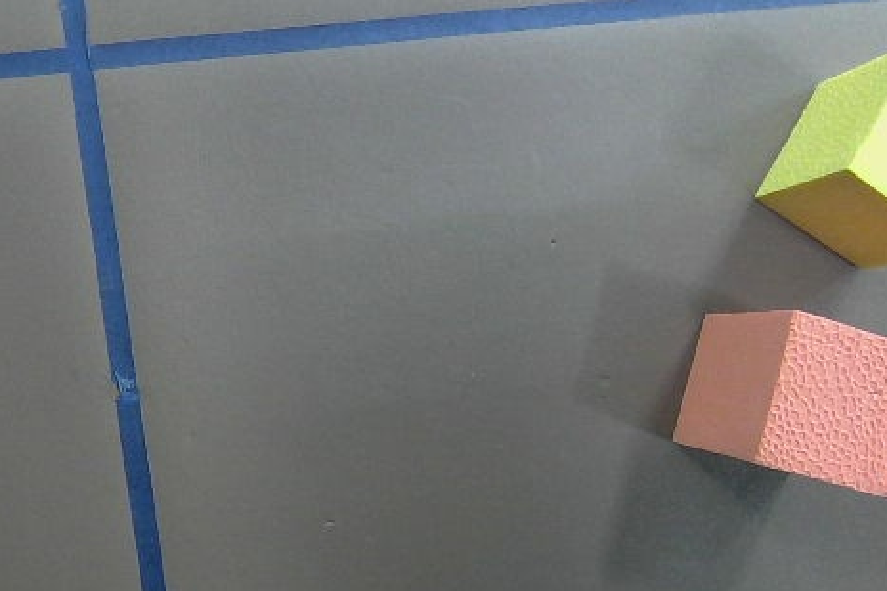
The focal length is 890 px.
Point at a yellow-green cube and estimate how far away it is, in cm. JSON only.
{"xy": [847, 178], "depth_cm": 34.1}
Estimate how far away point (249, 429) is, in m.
0.371
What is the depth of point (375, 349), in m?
0.376
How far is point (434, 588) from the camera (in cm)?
38.3
